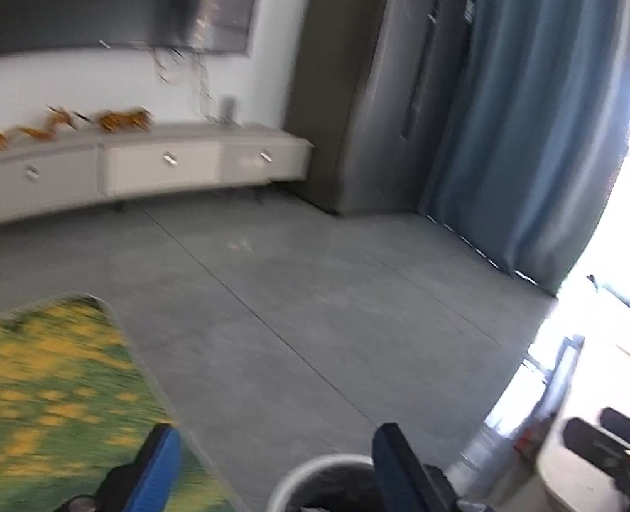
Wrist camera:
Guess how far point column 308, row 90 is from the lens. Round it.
About 2.2 metres.
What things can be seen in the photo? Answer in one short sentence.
There is a TV, a low cabinet with orange ornaments, a tall dark fridge-like appliance, a blue curtain, a green and yellow rug, a white-rimmed bin and part of a white surface.
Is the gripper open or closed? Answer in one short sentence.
The gripper is open, with its two fingers apart.
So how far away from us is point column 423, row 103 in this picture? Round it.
That's 2.2 metres.
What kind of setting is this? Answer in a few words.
A living room with grey flooring.
